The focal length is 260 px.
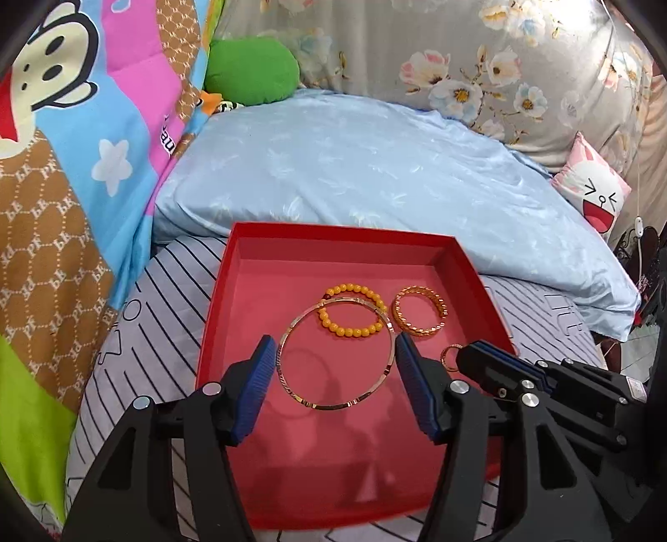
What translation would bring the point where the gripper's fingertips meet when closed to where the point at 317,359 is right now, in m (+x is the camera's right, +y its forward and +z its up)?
(-0.012, 0.070, -0.037)

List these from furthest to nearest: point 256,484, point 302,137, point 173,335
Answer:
point 302,137, point 173,335, point 256,484

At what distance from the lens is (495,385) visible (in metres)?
0.10

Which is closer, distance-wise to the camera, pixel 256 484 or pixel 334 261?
pixel 256 484

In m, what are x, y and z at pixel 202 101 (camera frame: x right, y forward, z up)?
(-0.292, 0.426, 0.379)

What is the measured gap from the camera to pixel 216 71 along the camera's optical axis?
50.7 centimetres

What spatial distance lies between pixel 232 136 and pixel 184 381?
1.398ft

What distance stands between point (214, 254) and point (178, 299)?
69mm

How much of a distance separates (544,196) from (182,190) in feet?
3.04

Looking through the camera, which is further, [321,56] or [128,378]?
[321,56]

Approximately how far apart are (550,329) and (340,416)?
0.30 m

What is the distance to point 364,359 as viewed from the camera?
0.21 m

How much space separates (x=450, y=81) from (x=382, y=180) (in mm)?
763

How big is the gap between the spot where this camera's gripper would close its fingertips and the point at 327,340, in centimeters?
8.6

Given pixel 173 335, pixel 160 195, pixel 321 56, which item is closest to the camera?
pixel 173 335

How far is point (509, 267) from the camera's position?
29.6 centimetres

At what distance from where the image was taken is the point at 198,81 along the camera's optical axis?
36.1 cm

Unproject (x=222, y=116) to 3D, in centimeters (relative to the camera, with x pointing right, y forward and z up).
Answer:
(-27.5, 51.0, 38.4)

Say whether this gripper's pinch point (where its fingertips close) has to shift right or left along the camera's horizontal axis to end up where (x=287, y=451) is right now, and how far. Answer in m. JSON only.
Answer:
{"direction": "left", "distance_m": 0.032}

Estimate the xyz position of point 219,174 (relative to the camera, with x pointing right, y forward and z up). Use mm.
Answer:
(-154, 307, 131)

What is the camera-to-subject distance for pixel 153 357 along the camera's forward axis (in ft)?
0.56

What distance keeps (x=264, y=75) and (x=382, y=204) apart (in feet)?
2.12

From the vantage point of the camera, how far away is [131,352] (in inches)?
6.58

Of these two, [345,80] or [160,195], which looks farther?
[345,80]

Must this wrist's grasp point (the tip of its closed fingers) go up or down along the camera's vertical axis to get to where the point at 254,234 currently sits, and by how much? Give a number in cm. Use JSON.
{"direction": "up", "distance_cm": 7.1}

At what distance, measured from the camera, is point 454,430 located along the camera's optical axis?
0.190 feet

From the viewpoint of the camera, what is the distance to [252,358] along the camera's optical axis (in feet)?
0.31
